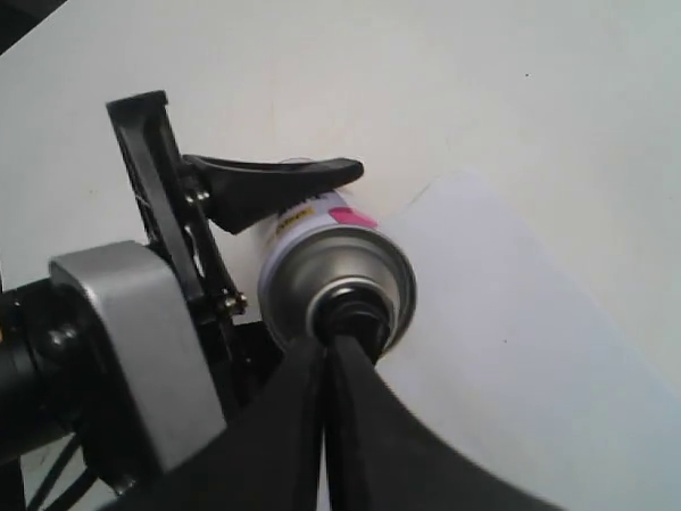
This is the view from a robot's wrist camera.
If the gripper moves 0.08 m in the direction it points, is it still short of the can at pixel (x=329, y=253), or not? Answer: Yes
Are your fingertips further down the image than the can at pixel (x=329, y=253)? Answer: Yes
